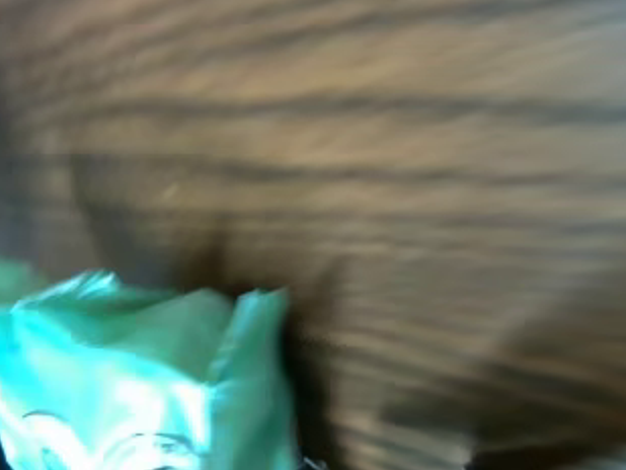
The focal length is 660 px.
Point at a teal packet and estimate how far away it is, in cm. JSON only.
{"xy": [132, 381], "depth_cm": 8.9}
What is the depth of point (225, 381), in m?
0.092
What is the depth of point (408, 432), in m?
0.101
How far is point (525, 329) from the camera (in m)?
0.079
